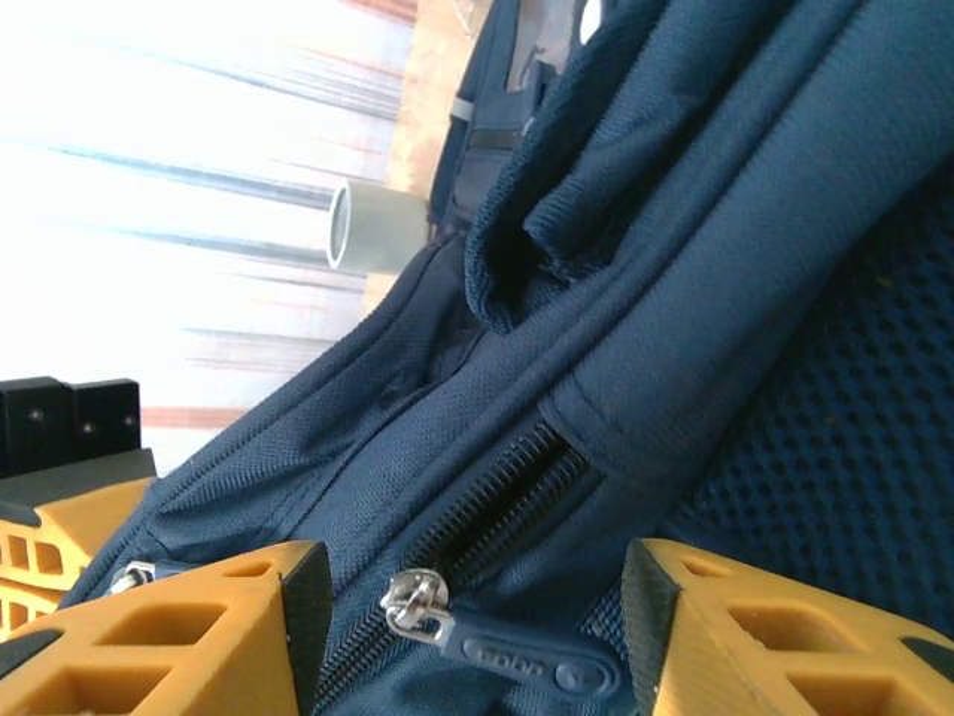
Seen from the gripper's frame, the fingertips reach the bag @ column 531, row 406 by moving 0.009 metres to the right, 0.019 metres up and 0.018 metres forward.
